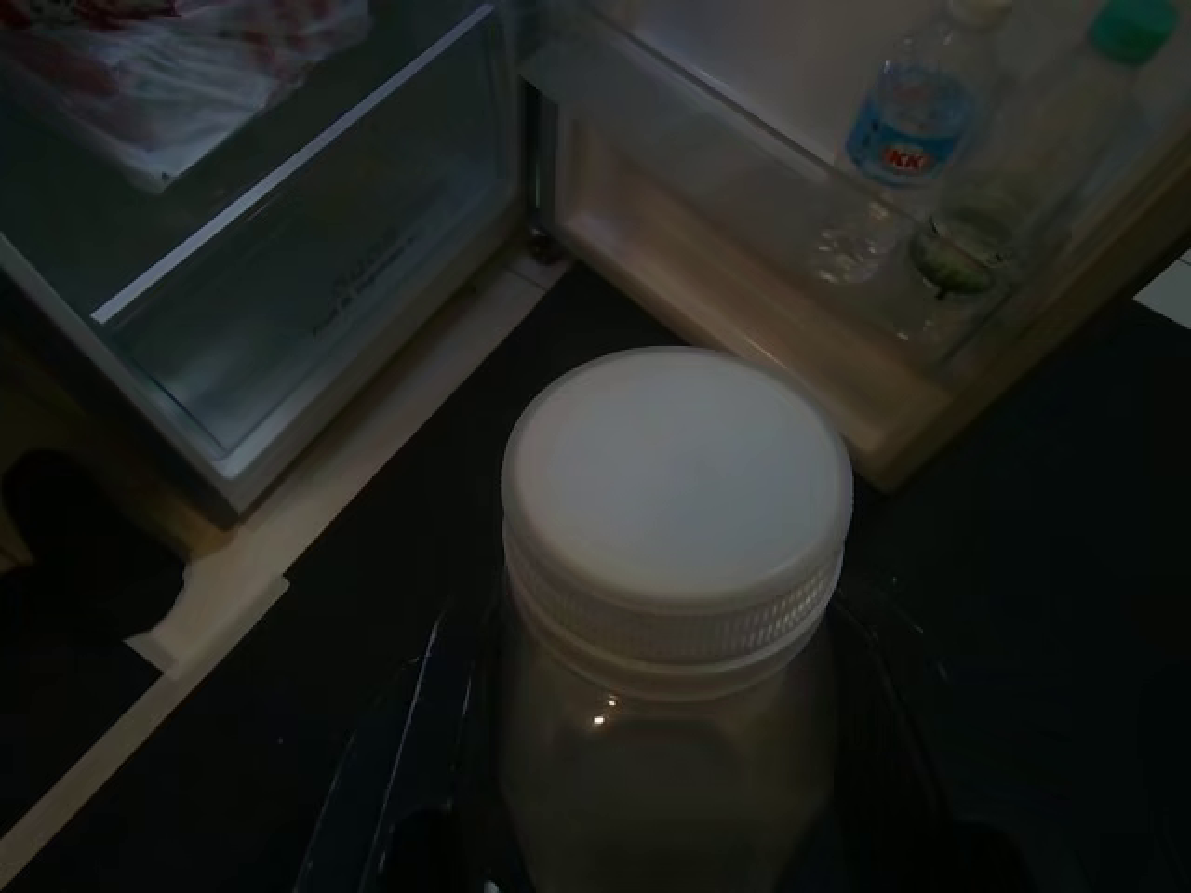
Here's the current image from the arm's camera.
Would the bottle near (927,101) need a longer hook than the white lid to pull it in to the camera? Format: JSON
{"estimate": "yes"}
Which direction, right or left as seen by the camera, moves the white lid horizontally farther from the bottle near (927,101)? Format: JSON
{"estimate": "left"}
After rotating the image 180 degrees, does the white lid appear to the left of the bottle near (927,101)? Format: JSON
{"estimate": "no"}
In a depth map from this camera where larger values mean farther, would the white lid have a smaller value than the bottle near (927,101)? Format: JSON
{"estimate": "yes"}
